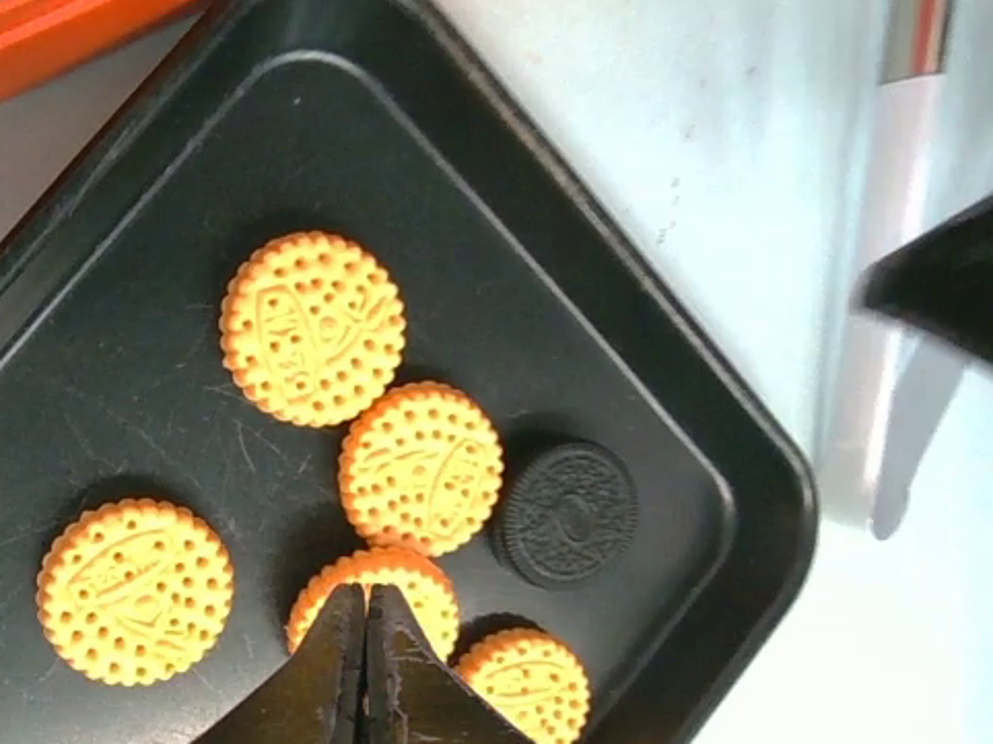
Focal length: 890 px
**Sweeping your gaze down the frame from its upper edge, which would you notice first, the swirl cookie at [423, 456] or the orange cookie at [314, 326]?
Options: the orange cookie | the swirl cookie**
the orange cookie

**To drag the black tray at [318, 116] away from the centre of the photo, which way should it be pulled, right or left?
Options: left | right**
left

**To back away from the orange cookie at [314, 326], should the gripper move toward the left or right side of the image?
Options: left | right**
right

